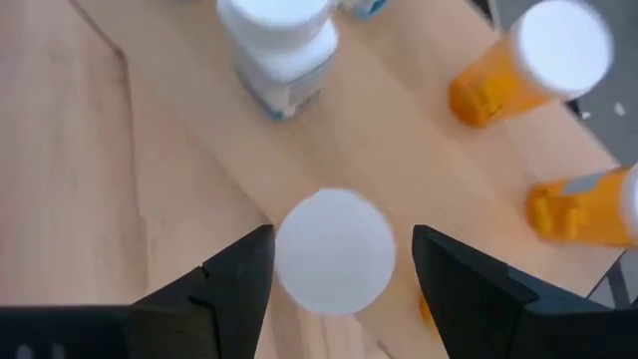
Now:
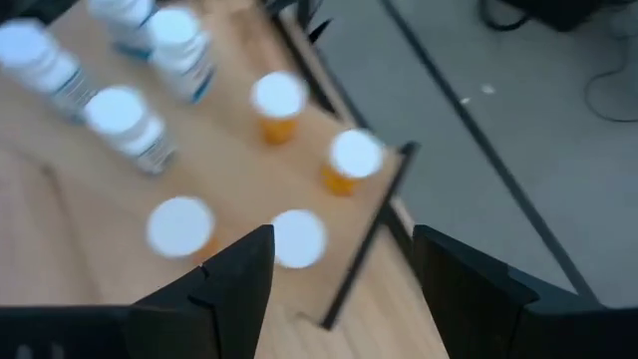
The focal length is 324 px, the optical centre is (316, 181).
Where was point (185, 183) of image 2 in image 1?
[320, 148]
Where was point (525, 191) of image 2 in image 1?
hidden
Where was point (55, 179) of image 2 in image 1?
[128, 72]
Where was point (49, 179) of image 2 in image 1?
[121, 71]
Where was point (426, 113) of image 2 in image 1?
hidden
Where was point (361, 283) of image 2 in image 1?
hidden
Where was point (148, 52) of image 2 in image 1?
out of view
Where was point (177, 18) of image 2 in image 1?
out of view
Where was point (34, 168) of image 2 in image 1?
[107, 50]
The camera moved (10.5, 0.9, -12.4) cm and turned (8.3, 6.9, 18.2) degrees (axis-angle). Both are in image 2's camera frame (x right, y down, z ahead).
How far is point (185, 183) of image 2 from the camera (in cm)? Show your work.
In image 1: (320, 148)
Lens distortion: small
Corrected for the turn = (320, 148) rotated by (-8.3, -6.9, -18.2) degrees = (278, 201)
Disparity in x = 278 - 185 = 93 px
Pixels from centre = 278 - 316 = -38 px
Depth = (focal length · move right - pixels from centre · move ahead) / disparity = (324 · 10.5 - (-38) · (-12.4)) / 93 = (3402 - 471.2) / 93 = 2930.8 / 93 = 31.5 cm
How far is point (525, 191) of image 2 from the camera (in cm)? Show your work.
In image 1: hidden, so can't triangulate
Estimated depth ≈ 156.4 cm
